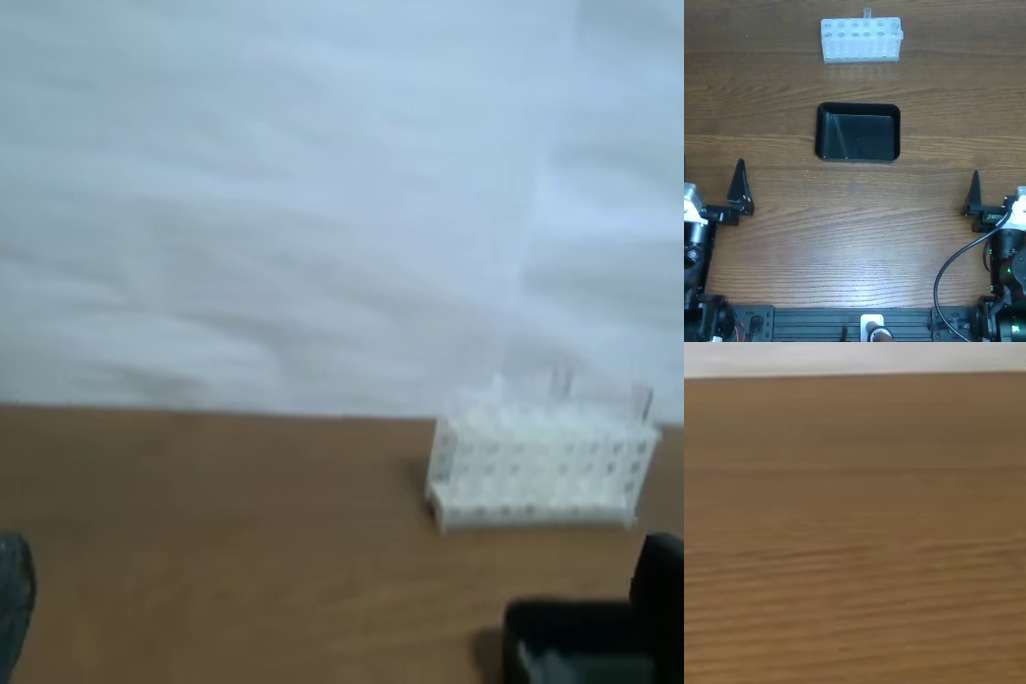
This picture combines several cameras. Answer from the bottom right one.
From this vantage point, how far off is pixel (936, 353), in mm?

628 mm

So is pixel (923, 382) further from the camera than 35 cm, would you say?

Yes

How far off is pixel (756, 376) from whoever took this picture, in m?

0.621 m

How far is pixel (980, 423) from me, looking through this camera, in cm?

55.4 cm

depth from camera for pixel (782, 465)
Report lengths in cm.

48.9 cm

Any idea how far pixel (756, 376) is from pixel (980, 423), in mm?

207 mm

